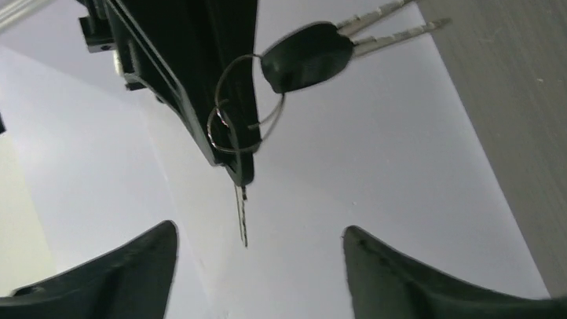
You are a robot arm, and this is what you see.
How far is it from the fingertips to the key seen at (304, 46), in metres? 0.077
